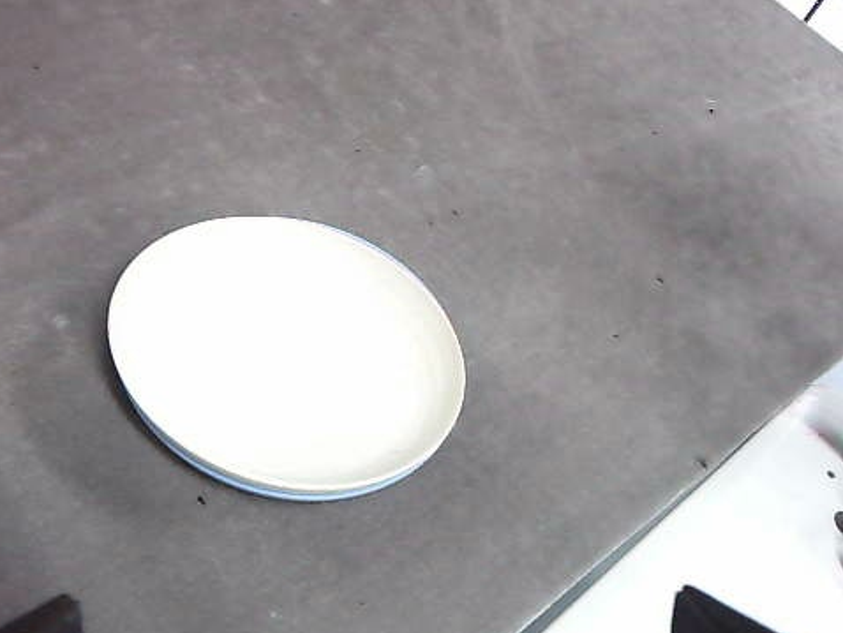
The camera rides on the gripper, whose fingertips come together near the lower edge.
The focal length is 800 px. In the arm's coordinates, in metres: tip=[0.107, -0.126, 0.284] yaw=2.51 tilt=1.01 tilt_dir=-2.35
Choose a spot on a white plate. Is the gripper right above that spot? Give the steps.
White plate: pixel (286, 357)
Going straight down, the gripper lands: below the picture
Error right in the picture: about -0.001 m
Error up in the picture: about 0.263 m
Picture right, in the arm's axes = (cos(yaw), sin(yaw)) = (cos(2.51), sin(2.51)) = (-0.807, 0.590)
Picture up, in the arm's axes = (-sin(yaw), cos(yaw)) = (-0.590, -0.807)
Move = error right * picture right + error up * picture up = -0.001 * (-0.807, 0.590) + 0.263 * (-0.590, -0.807) = (-0.154, -0.213) m
New position = tip + move = (0.107, -0.126) + (-0.154, -0.213) = (-0.047, -0.339) m
Length of the move = sqrt((-0.154)^2 + (-0.213)^2) = 0.263 m
Lined up (within 0.02 m)? 0.263 >= 0.02, so no
